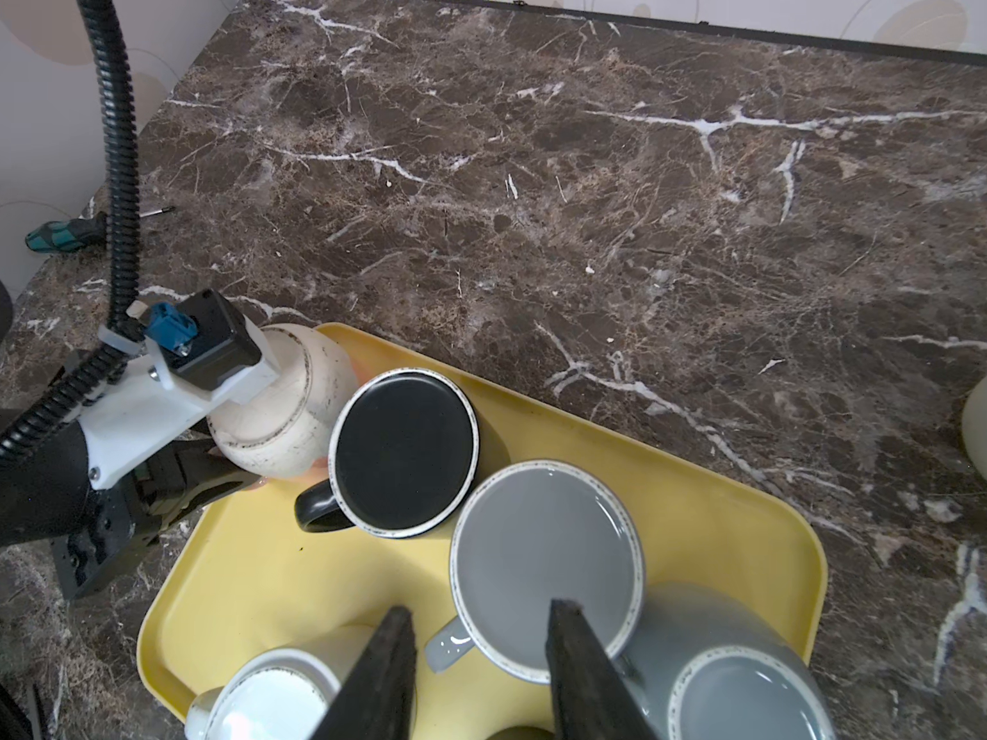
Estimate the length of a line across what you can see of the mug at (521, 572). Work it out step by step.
Actual span ~ 7.3 cm
Endpoints: (450, 555), (641, 602)
Span in pixels = sqrt((641 - 450)**2 + (602 - 555)**2) = 197 px
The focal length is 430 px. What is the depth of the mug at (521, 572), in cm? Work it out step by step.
Distance from the camera = focal length * actual span / span in pixels = 430 * 7.3 / 197 = 15.9 cm
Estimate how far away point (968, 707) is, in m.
0.212
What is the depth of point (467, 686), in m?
0.260
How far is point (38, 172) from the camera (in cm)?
49.6
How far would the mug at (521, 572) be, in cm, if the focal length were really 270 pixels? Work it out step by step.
Distance from the camera = focal length * actual span / span in pixels = 270 * 7.3 / 197 = 10.0 cm
